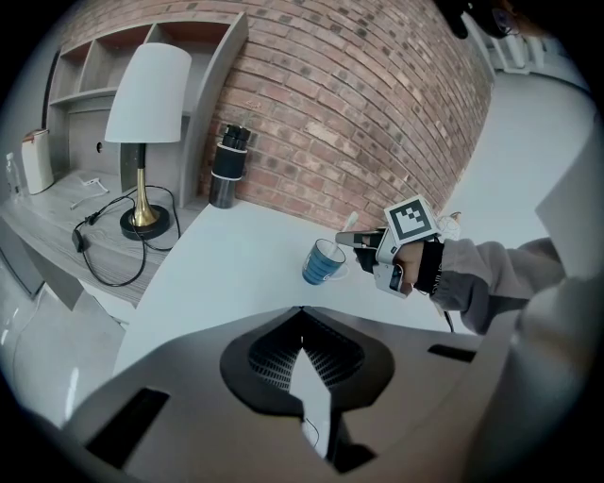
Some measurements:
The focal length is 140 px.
Which is at a greater distance from the camera, the point at 236,202 or the point at 226,166?
Answer:
the point at 236,202
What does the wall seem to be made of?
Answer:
It seems to be made of reddish bricks.
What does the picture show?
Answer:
A person's hand works a gripper device beside a blue mug on a white table, with a lamp on a wooden desk and a brick wall behind.
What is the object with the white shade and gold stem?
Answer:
It is a table lamp.
What's the camera-distance offset of the point at 356,273 beyond the point at 231,160 (millimeters)?
Answer:
123 mm
